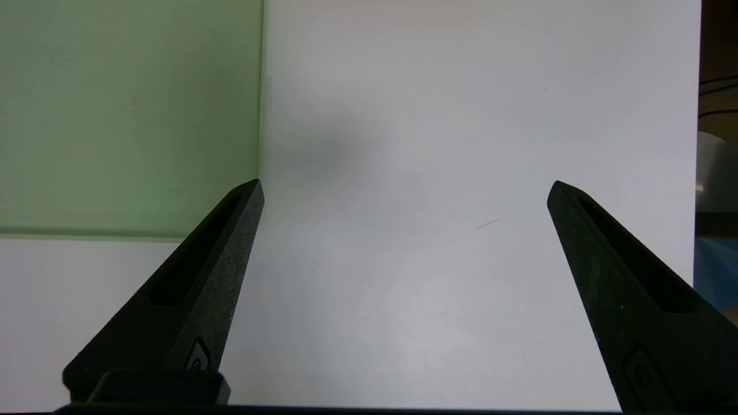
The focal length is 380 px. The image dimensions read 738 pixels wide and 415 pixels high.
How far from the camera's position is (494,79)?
1.104ft

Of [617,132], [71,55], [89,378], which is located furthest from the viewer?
[617,132]

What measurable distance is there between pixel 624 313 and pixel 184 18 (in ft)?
1.199

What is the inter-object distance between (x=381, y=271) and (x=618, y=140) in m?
0.251

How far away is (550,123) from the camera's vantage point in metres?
0.340

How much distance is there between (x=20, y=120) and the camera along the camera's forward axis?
30.0 cm

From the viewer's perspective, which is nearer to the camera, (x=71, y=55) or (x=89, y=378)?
(x=89, y=378)

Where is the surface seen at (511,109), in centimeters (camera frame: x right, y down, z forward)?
(12.6, -9.1, 33.7)

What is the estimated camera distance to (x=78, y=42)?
0.305 metres

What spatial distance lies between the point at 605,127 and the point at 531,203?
10.1 centimetres

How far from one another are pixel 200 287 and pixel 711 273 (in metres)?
1.386

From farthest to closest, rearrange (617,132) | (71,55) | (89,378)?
1. (617,132)
2. (71,55)
3. (89,378)

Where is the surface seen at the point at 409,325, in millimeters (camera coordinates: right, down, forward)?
(32, 101, 326)

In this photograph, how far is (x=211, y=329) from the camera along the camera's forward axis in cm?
8.5

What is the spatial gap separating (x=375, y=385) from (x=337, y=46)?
296 millimetres

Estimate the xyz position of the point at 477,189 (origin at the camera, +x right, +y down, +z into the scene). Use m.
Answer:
(0.093, -0.018, 0.333)

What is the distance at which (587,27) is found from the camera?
346 millimetres

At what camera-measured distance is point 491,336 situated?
33.3 centimetres

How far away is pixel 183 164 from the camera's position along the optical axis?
12.25 inches

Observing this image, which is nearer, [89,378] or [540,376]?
[89,378]

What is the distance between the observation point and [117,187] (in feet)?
1.005

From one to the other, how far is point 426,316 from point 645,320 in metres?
0.267

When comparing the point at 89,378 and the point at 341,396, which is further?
the point at 341,396
